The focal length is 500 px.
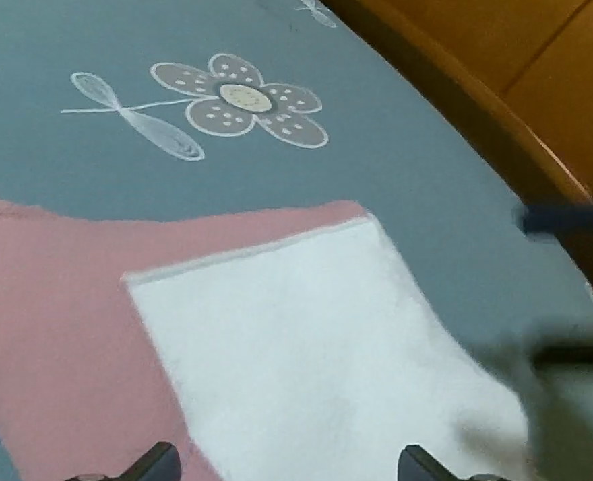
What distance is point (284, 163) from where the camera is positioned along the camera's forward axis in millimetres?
376

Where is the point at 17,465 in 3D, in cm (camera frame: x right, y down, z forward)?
(-10.6, 8.0, 15.5)

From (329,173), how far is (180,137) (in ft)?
0.391

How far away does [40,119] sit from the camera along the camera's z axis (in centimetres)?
29.4

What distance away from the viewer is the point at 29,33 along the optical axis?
0.359 meters

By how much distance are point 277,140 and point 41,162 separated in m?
0.184

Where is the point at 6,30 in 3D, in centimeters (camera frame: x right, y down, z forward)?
(-23.8, -19.0, 34.8)

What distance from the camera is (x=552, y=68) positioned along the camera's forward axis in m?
0.535

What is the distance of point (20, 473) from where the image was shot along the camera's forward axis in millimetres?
153

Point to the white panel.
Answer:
[295,366]

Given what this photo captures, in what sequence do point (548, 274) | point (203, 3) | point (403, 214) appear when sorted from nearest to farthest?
1. point (403, 214)
2. point (548, 274)
3. point (203, 3)

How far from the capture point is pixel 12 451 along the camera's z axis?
15.7 cm

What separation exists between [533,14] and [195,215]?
1.674 ft

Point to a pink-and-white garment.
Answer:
[228,340]

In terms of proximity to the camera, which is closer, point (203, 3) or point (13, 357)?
point (13, 357)

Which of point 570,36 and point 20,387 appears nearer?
point 20,387

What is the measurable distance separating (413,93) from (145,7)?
0.345 metres

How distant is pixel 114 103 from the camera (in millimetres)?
336

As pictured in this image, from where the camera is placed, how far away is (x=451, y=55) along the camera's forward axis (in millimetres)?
617
